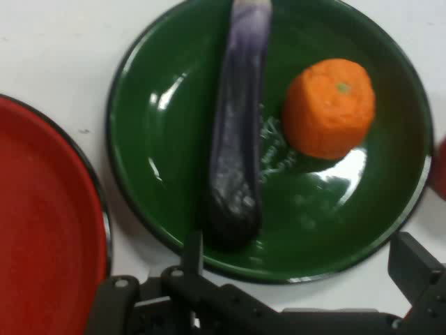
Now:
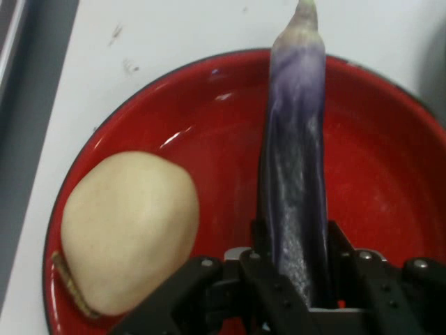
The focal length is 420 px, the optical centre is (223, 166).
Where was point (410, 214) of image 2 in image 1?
[75, 244]
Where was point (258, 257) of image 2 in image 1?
on the gripper
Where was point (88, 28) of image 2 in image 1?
out of view
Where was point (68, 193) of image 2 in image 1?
out of view
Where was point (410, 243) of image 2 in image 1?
[71, 268]
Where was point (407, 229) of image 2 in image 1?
[71, 256]
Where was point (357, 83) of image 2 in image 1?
[33, 129]
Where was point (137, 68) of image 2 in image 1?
out of view
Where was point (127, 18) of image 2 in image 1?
out of view
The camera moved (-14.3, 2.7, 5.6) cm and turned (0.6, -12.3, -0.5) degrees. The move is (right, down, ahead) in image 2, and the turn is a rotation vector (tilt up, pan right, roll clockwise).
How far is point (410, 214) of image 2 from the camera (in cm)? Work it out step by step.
In image 1: (75, 244)
Lens distortion: small
With the camera's turn undone = (75, 244) rotated by (-0.6, 12.3, 0.5) degrees = (170, 244)
Disparity in x = 170 - 410 = -240 px
Pixels from centre = 170 - 223 = -53 px
Depth = (focal length * move right - pixels from centre * move ahead) / disparity = (420 * (-14.3) - (-53) * 5.6) / (-240) = (-6006 - (-296.8)) / (-240) = -5709.2 / (-240) = 23.8 cm
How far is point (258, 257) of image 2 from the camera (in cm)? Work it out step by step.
In image 1: it moves with the camera, so can't triangulate
Estimated depth: about 13.7 cm
